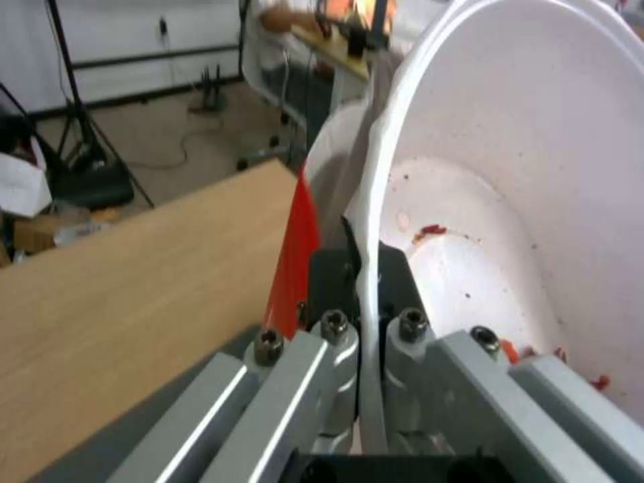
Prompt: Measure how far the point at 549,295 and the point at 198,67 are from each other. (Unit: meters)
Response: About 3.06 metres.

Prompt: The point at 549,295 is how far from the camera (meters)?
Response: Around 0.23 metres.

Prompt: Checking: how far is the point at 223,49 from my camera right now (meters)?
Response: Around 2.72 metres.

Prompt: does the point at 325,31 exceed 1.1 metres in distance from the camera
Yes or no?
Response: Yes

